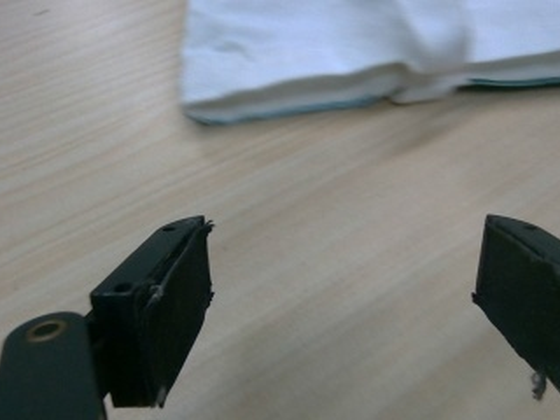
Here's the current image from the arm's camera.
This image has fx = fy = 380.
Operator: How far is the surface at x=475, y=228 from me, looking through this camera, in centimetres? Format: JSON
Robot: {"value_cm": 14.3}
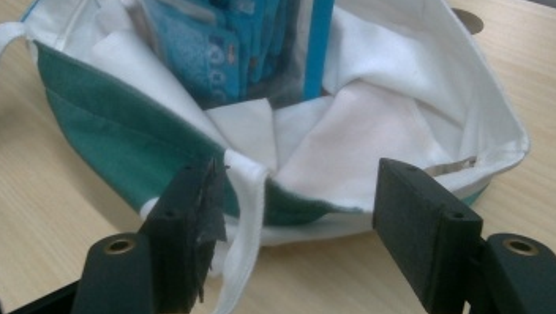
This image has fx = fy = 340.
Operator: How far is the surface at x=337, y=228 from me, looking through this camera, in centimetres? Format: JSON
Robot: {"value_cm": 15.9}
